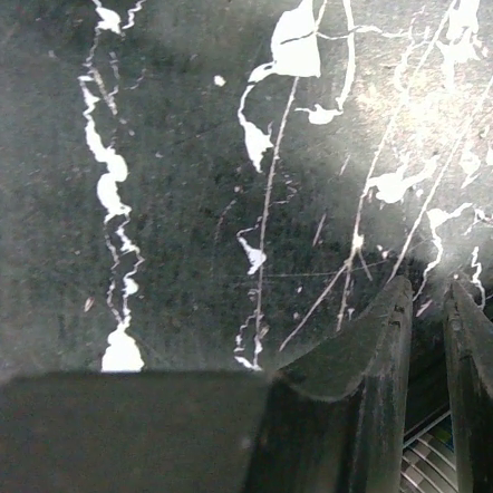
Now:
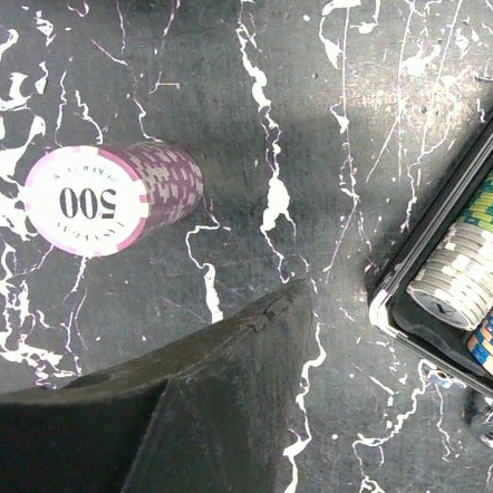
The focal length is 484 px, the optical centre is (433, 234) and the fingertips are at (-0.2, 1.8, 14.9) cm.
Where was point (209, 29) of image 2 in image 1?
[22, 65]
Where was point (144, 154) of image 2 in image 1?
out of view
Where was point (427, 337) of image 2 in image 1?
out of view
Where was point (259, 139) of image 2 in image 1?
[99, 268]
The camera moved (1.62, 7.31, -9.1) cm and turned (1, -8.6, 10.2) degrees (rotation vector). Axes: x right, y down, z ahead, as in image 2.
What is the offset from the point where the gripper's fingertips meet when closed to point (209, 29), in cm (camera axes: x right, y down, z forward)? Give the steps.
Match in image 1: (22, 65)
Lens distortion: small
Without the rotation = (22, 65) rotated by (-1, 8.6, -10.2) degrees = (116, 153)
Shift in y = 153 - 29 = 124 px
Pixels from centre = 153 - 234 = -81 px
Depth = (focal length * move down - pixels from centre * move ahead) / shift = (484 * 7.31 - (-81) * (-9.1)) / 124 = (3538.04 - 737.1) / 124 = 2800.94 / 124 = 22.6 cm
Right of the camera ~ -10.6 cm
Down from the camera ~ -9.7 cm
Offset = (right, down, depth) - fingertips = (-10.6, -9.7, 22.6) - (-0.2, 1.8, 14.9) = (-10.4, -11.5, 7.7) cm
Between the fingers? no
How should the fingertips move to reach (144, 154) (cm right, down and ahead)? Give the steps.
Match in image 1: out of view, so can't triangulate
Depth ~ 18.9 cm
Right of the camera = (x - centre x) * depth / focal length = (144 - 433) * 18.9 / 484 = -11.3 cm
Down from the camera = (y - centre y) * depth / focal length = (154 - 234) * 18.9 / 484 = -3.1 cm
Offset = (right, down, depth) - fingertips = (-11.3, -3.1, 18.9) - (-0.2, 1.8, 14.9) = (-11.1, -4.9, 4.0) cm
Between the fingers? no
